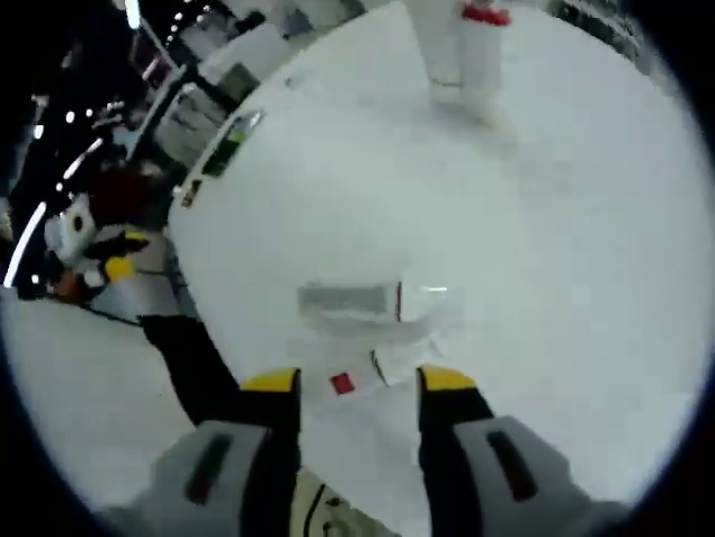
(1) How distant is the spot at pixel (411, 120) from the spot at pixel (525, 175)? [centimetres] Roughly is fine.
Solution: 13 cm.
(2) Depth comparison between the spot at pixel (525, 175) and the spot at pixel (411, 120): which is farther?
Solution: The spot at pixel (411, 120).
(3) I want to know how far the spot at pixel (456, 78) is from the spot at pixel (438, 204). [centimetres] Roughly is fine.
Solution: 13 cm.
(4) So how far away from us is the spot at pixel (456, 78) in this picture? [centimetres] Roughly is fine.
Solution: 16 cm.
(5) Is the spot at pixel (302, 93) or is the spot at pixel (447, 197) the farther one from the camera?
Solution: The spot at pixel (302, 93).
